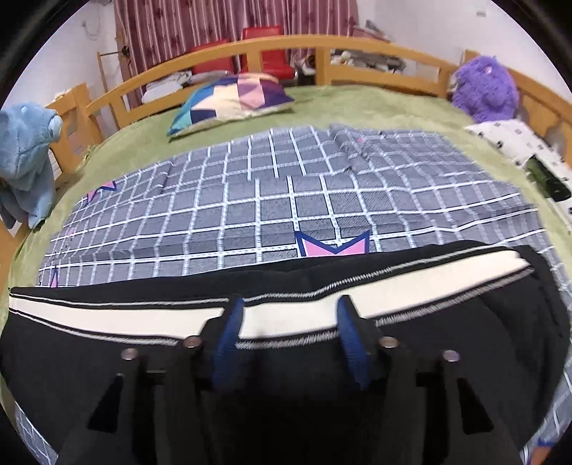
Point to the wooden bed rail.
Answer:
[272, 47]

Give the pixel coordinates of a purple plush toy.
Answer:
[483,89]

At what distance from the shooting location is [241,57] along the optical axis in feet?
4.575

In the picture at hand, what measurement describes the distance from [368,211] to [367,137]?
0.239m

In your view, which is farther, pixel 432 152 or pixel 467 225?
pixel 432 152

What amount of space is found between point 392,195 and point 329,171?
103 mm

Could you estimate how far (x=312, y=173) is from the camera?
323mm

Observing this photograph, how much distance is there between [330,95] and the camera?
2.114ft

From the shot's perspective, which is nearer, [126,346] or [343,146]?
[126,346]

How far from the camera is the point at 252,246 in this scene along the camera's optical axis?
0.763 ft

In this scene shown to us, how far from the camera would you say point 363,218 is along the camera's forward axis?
248 mm

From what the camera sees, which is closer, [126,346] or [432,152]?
[126,346]

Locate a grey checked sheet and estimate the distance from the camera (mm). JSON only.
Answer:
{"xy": [250, 200], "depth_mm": 272}

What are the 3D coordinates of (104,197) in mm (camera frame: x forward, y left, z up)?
(353, 412, 101)

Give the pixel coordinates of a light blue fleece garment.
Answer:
(25, 157)

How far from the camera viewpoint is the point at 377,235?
232mm

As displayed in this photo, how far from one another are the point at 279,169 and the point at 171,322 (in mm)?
271

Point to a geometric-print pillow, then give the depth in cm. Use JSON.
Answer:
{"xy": [229, 97], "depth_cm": 50.0}

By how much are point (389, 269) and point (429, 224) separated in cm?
12.4

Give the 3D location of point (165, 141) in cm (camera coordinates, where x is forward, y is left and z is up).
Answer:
(51.4, 35.8, 29.3)

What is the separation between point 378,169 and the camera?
1.032ft

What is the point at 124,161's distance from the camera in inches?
19.11
